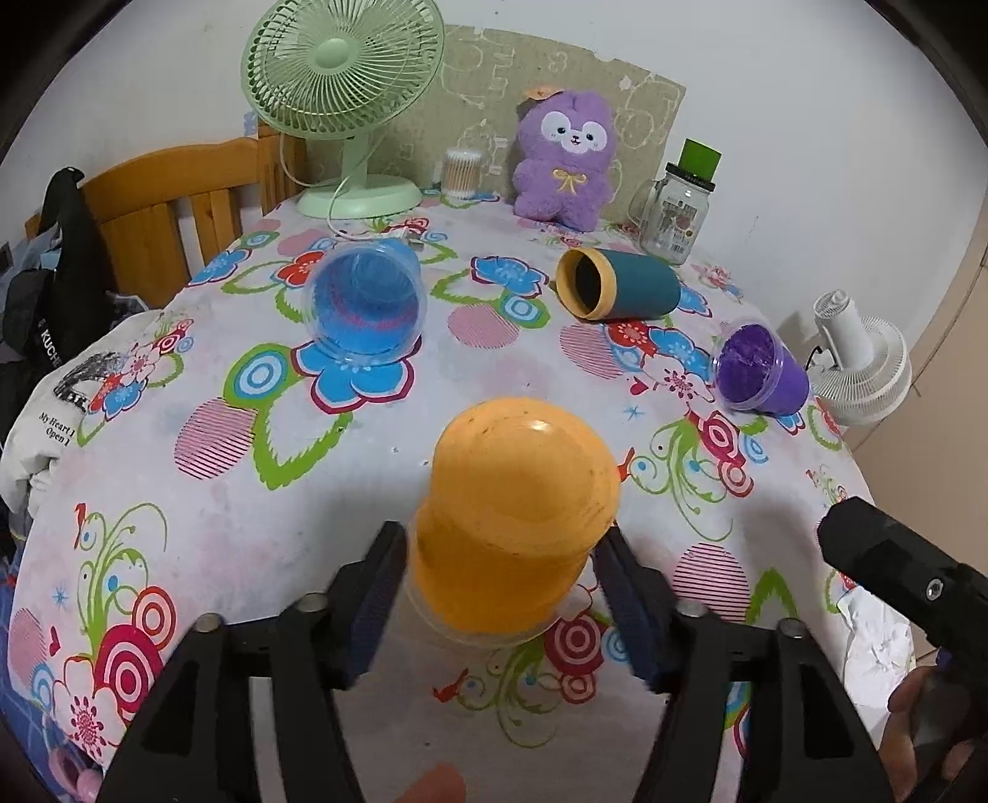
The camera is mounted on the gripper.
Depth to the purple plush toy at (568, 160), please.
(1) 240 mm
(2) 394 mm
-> (2)
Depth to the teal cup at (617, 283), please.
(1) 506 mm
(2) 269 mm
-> (2)
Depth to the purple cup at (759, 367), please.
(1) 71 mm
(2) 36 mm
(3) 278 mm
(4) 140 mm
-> (3)
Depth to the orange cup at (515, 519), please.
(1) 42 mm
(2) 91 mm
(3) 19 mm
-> (2)
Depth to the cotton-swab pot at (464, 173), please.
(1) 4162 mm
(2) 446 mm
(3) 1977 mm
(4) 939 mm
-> (2)
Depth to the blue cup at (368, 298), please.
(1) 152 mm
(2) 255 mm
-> (2)
